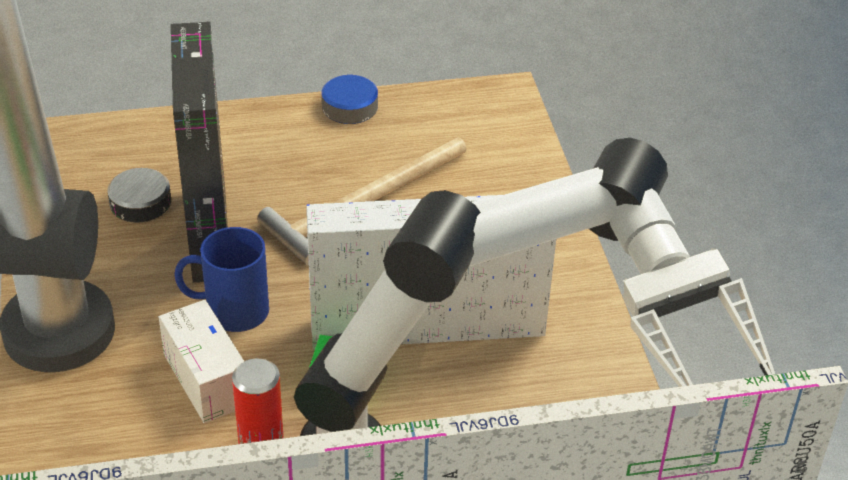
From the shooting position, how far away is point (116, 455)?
5.664ft

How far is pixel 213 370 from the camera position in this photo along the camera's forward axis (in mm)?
1734

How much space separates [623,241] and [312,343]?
0.505 meters

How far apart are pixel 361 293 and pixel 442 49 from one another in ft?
5.891

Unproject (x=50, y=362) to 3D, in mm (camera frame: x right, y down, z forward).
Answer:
(-458, 150, 1802)

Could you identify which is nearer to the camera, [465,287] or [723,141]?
[465,287]

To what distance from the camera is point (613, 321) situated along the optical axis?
1.907m

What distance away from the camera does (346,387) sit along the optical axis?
5.244ft

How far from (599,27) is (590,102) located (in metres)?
0.306

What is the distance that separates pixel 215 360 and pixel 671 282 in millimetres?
575

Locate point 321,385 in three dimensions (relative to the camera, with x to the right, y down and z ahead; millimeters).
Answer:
(-111, 158, 1594)

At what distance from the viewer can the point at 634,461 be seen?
4.353ft

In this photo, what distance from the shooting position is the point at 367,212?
1.752 meters

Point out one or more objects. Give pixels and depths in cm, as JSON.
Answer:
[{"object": "can", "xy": [139, 195], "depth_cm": 201.4}, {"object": "hammer", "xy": [368, 192], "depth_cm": 204.8}]

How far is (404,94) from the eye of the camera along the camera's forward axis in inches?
88.77

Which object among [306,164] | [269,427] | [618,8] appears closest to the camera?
[269,427]

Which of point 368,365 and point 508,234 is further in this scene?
point 368,365

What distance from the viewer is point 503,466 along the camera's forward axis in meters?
1.295
